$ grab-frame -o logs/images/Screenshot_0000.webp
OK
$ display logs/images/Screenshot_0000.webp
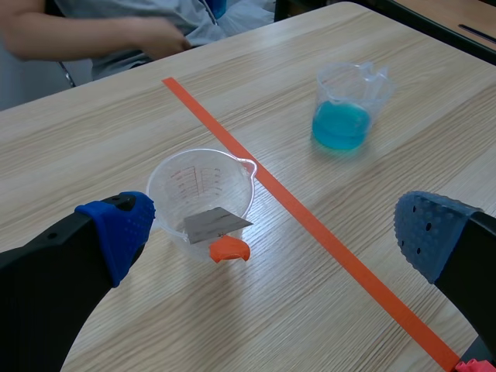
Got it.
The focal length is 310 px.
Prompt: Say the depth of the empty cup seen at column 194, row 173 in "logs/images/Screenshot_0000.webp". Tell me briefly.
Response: Maybe 30.6 centimetres.

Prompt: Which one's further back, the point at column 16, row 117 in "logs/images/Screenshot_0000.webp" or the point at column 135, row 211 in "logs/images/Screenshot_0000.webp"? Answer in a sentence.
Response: My answer is the point at column 16, row 117 in "logs/images/Screenshot_0000.webp".

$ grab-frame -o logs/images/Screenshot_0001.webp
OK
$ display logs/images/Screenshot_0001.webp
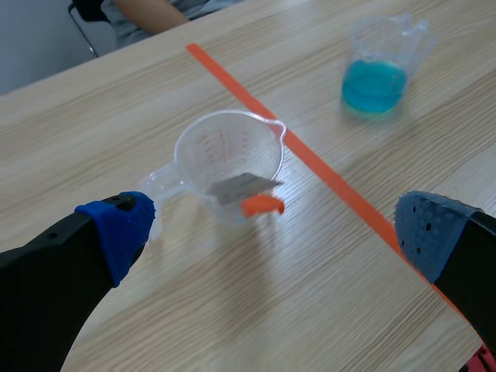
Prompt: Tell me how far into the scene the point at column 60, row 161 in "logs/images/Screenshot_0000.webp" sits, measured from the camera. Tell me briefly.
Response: Looks like 39.2 centimetres.

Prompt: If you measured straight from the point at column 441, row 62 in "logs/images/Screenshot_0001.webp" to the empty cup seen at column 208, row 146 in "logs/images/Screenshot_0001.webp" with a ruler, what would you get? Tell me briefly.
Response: Looks like 38.8 centimetres.

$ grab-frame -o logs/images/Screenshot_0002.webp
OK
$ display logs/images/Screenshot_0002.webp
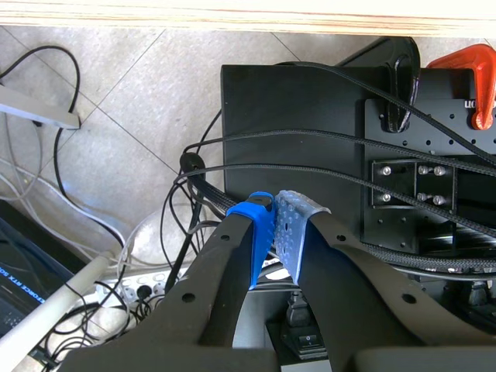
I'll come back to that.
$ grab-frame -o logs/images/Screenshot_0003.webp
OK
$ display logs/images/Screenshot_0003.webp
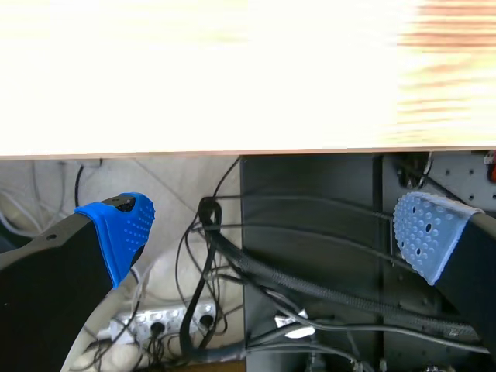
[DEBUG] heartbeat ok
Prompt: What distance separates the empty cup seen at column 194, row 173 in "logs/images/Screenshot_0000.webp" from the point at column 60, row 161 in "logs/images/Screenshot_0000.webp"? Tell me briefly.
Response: Straight line: 21.0 centimetres.

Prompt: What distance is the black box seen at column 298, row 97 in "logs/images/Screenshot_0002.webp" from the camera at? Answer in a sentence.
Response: I'd say 33.6 centimetres.

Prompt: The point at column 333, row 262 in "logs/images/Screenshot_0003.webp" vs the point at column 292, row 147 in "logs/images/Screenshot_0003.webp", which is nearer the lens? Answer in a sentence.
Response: The point at column 292, row 147 in "logs/images/Screenshot_0003.webp" is closest.

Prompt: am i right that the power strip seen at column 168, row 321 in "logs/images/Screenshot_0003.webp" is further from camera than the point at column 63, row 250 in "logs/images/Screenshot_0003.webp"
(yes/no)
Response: yes

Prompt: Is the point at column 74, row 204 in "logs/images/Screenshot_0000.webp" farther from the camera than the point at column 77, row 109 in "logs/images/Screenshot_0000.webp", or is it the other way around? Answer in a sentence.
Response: The point at column 77, row 109 in "logs/images/Screenshot_0000.webp" is the more distant one.

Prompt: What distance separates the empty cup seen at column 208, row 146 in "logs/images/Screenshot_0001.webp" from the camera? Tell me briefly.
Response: Around 30.3 centimetres.

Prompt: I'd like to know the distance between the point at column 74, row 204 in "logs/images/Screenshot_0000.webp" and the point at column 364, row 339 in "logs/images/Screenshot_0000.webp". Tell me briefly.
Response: Roughly 34.0 centimetres.

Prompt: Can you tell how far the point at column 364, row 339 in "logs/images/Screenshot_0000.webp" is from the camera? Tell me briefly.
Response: Maybe 27.5 centimetres.

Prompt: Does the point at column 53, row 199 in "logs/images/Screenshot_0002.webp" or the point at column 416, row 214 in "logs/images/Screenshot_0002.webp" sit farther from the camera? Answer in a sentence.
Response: The point at column 53, row 199 in "logs/images/Screenshot_0002.webp" sits farther back.

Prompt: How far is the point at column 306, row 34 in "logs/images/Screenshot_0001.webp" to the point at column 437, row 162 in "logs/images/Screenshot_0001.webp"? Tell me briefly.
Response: Just about 30.1 centimetres.

